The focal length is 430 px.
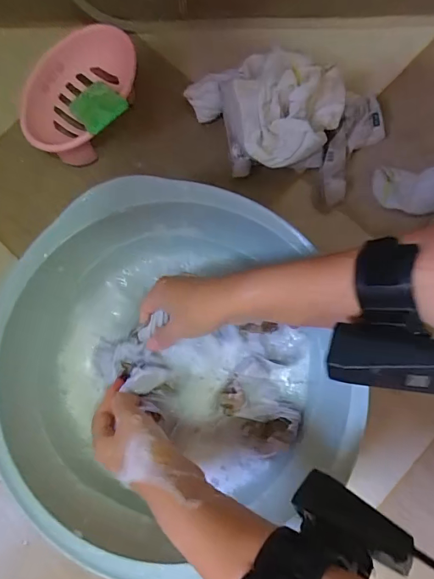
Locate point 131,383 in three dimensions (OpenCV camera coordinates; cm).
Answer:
(-7.9, 8.7, 39.4)

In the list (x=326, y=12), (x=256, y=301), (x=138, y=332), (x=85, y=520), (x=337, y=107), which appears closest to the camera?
(x=256, y=301)

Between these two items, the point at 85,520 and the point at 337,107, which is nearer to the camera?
the point at 85,520

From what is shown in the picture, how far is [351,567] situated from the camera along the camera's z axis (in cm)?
24.3

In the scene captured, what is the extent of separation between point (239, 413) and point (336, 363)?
0.536 feet

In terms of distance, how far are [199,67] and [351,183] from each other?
274mm

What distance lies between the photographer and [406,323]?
0.254 metres

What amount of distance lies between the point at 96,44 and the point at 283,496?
50.2 cm

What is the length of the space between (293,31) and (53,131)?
0.328m

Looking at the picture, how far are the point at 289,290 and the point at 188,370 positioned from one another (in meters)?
0.165

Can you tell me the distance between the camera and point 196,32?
544mm

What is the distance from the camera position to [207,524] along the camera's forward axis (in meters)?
0.257

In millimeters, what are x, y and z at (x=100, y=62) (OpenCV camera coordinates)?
(-133, -259, 486)

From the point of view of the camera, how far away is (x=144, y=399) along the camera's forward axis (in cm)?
39.7

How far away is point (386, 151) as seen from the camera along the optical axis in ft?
1.682

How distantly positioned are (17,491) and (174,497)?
14.2cm

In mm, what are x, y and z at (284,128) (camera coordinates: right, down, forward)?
(72, -170, 450)

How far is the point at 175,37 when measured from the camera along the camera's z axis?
55.1 cm

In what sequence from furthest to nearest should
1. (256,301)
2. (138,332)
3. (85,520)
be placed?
(138,332) > (85,520) > (256,301)

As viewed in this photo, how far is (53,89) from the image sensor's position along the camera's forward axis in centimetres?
47.5

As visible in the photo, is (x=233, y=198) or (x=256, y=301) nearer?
(x=256, y=301)

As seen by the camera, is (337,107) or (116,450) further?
(337,107)

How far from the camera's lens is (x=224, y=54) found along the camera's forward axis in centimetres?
57.1
